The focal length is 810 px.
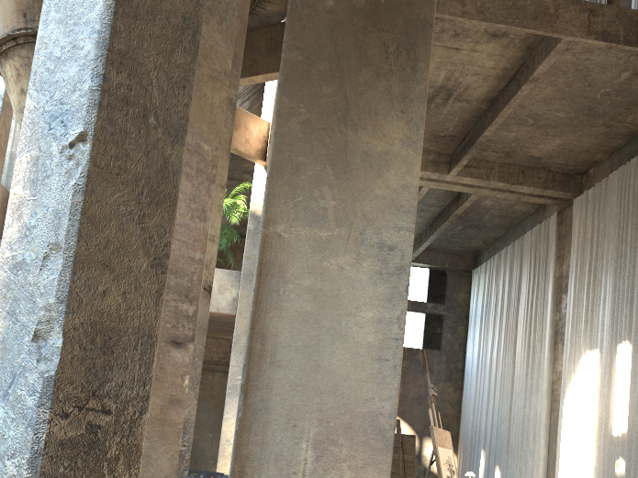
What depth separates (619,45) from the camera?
1442cm

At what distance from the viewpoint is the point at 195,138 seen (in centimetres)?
509

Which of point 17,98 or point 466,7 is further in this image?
point 466,7

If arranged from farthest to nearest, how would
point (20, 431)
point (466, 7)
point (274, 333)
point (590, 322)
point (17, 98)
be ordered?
point (590, 322), point (466, 7), point (17, 98), point (274, 333), point (20, 431)

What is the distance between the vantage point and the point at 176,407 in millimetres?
4757

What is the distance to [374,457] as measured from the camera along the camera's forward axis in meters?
5.41

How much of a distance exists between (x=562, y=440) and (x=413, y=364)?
10.3 metres

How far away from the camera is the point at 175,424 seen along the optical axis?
15.5 ft

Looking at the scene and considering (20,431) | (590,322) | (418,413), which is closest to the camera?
(20,431)

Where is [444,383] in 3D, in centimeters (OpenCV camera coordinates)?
(467, 534, 2954)

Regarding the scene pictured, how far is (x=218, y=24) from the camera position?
534cm

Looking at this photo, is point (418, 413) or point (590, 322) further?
point (418, 413)

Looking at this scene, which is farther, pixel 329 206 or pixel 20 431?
pixel 329 206

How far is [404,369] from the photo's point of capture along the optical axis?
2949 cm

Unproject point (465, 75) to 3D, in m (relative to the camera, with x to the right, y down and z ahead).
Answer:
(3.05, -3.36, 17.29)

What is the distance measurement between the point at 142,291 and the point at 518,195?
69.0 ft

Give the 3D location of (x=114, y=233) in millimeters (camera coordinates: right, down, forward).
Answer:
(-510, -12, 2027)

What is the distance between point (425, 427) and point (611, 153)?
13003mm

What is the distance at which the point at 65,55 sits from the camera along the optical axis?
2148 millimetres

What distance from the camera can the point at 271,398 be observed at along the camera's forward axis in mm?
5429

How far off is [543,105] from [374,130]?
13134 mm

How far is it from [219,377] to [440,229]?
30.6 feet

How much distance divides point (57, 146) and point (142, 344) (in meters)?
0.54
